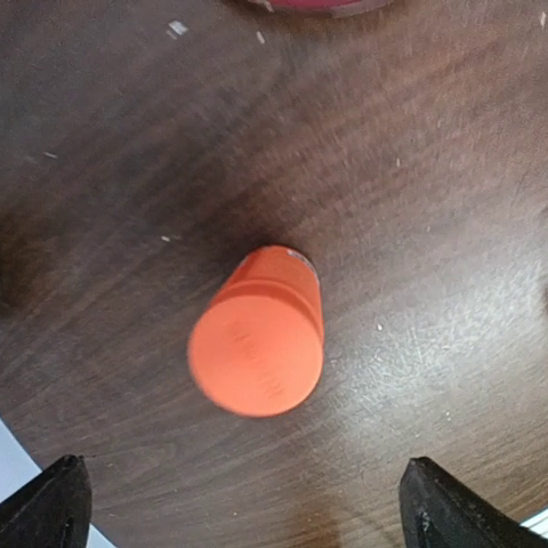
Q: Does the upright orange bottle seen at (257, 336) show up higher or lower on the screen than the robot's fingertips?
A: higher
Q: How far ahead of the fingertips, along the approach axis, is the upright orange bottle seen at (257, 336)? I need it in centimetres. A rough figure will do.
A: 6
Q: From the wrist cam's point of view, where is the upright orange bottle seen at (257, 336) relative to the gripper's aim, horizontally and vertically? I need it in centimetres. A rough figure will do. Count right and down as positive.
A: [+0, -1]
